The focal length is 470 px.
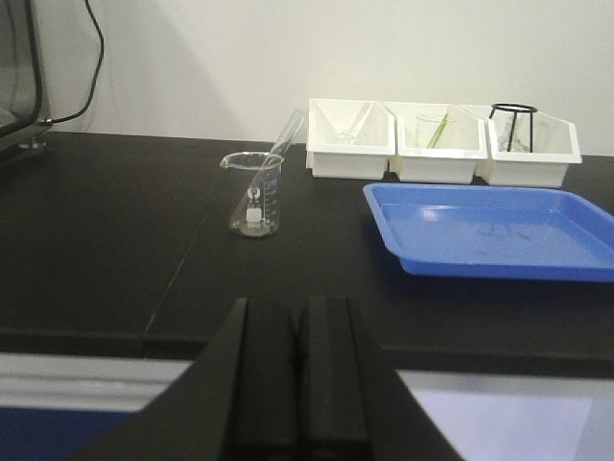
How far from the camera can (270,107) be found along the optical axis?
3.586 ft

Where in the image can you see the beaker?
(255, 194)

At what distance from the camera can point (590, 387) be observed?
437 millimetres

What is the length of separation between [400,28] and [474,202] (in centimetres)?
47.8

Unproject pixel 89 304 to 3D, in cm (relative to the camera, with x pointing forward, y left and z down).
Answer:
(46.9, 20.2, 9.2)

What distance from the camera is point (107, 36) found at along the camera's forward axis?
1048 mm

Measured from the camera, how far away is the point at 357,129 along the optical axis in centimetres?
103.2

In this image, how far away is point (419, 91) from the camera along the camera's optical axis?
1070 millimetres

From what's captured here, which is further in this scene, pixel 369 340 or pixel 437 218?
pixel 437 218

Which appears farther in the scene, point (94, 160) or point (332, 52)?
point (332, 52)

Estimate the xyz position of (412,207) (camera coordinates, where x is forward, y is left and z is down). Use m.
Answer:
(0.732, -0.179, -0.004)

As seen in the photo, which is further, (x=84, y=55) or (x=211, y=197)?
(x=84, y=55)

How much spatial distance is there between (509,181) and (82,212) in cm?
71.2

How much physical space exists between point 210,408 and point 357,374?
2.7 cm

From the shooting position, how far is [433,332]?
446 millimetres

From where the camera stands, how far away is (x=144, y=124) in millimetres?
1114

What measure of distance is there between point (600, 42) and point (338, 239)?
32.36 inches

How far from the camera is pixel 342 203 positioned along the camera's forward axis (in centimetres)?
74.8
